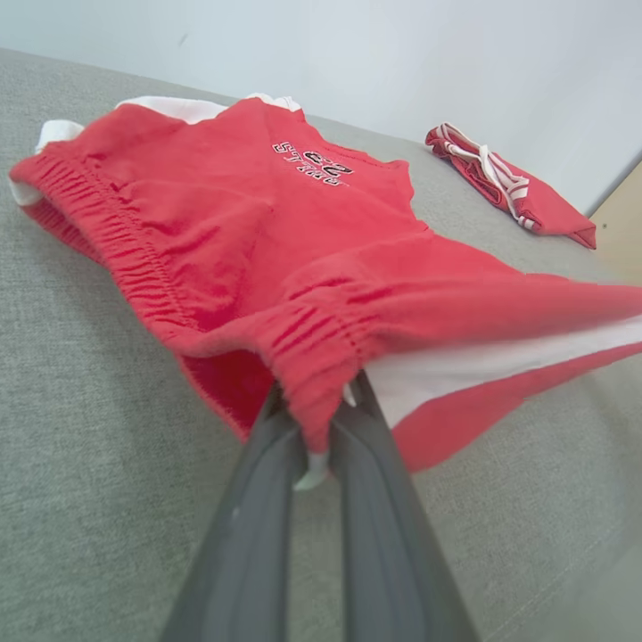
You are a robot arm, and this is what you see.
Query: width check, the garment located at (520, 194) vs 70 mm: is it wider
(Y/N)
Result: N.
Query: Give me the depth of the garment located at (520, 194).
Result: About 46 cm.
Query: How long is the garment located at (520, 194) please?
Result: About 25 cm.
